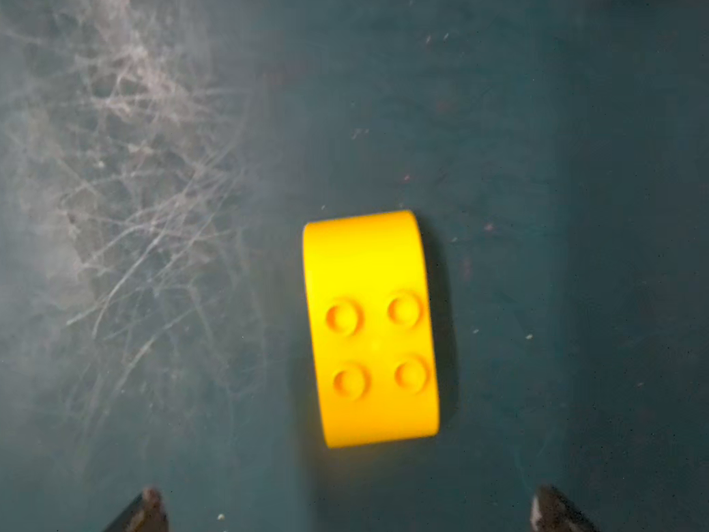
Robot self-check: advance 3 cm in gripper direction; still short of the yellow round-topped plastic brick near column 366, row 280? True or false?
True.
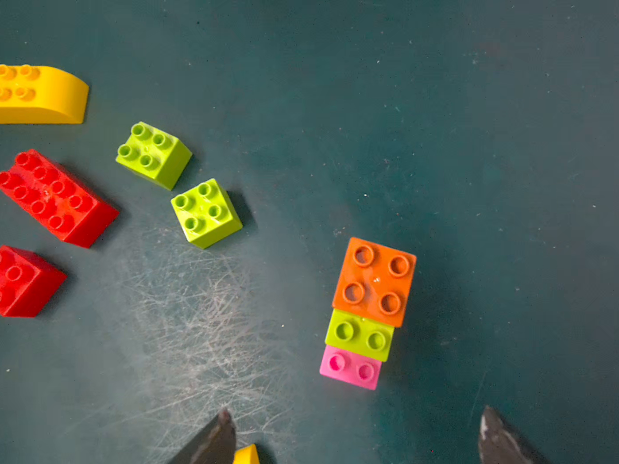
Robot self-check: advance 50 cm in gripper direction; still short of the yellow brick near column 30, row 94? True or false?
False.
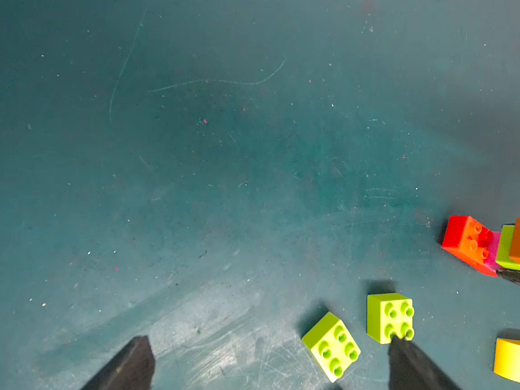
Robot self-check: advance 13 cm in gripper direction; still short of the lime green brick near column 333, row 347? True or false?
False.
